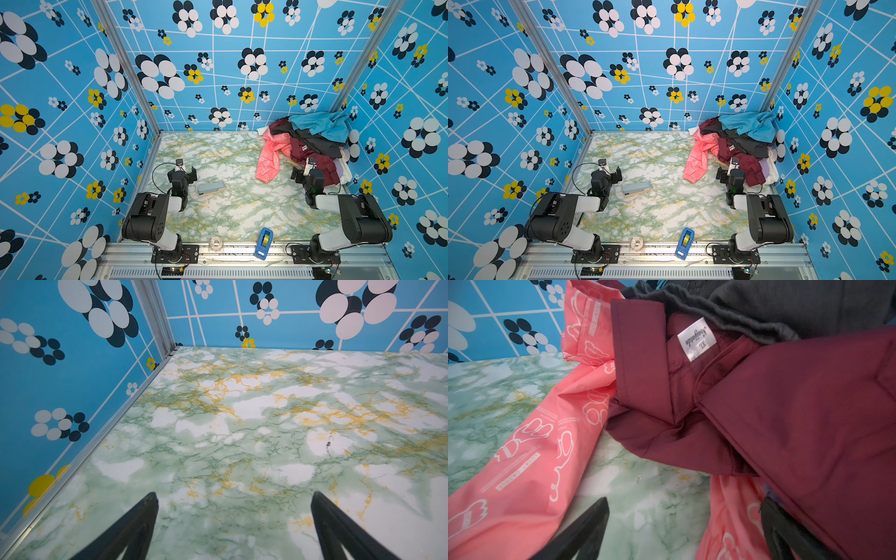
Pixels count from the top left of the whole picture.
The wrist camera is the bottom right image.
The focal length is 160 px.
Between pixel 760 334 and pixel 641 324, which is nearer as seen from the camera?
pixel 760 334

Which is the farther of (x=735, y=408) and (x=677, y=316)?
(x=677, y=316)

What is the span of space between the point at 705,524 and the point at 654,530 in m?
0.05

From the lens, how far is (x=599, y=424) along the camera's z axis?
7.99 inches

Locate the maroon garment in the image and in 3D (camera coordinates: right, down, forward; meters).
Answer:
(788,413), at (0.060, -0.002, 0.090)

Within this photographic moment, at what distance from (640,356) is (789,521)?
146 mm

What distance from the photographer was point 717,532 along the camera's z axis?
0.12m

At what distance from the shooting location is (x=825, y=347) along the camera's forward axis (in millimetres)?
91

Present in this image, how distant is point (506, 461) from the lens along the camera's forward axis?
6.88 inches

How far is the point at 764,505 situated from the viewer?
0.289 feet

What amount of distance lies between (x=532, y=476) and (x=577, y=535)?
0.16m

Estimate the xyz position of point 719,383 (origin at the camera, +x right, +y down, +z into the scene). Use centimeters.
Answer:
(2.7, -2.3, 11.9)

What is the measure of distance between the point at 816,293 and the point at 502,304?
0.52 m

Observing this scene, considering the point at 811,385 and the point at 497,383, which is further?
the point at 497,383

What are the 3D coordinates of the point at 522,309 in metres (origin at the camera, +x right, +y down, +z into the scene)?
(-0.339, -0.208, 0.328)

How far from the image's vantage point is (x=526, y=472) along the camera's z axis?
17.2cm

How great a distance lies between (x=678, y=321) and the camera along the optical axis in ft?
0.50

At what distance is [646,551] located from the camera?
0.14 metres
